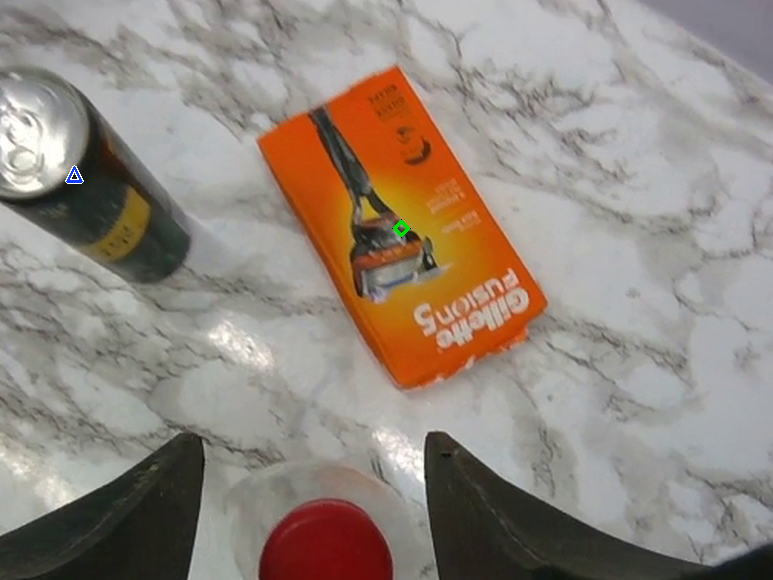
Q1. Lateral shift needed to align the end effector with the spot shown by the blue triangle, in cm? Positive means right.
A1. -9.6

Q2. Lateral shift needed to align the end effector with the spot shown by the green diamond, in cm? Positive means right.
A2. +4.7

